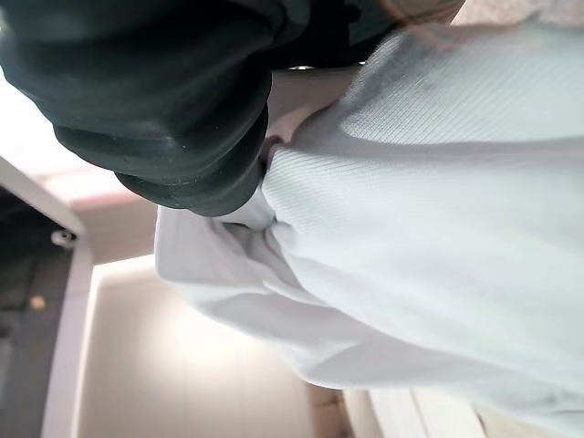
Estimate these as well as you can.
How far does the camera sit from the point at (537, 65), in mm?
80 millimetres
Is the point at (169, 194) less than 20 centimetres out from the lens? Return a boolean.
True
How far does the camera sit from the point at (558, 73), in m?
0.078 metres
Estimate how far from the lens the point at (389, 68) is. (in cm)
6.2 centimetres
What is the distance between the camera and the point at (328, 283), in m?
0.094 metres
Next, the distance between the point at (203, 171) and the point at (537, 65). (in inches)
3.8 inches
